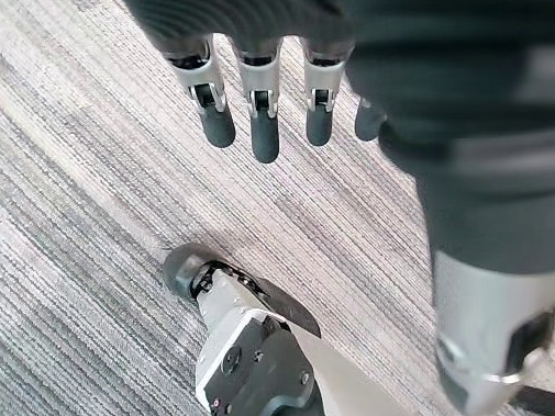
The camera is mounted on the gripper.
Measured from the camera, the farther of pixel (196, 143) and pixel (554, 19) is pixel (196, 143).
The camera's distance to pixel (485, 189) comes out to 47mm.
Pixel (323, 131) sits 175mm from the camera.
Pixel (176, 108) lies at roughly 442mm from the camera.
Of pixel (125, 1) and pixel (377, 8), the one in front from the camera's view is pixel (377, 8).
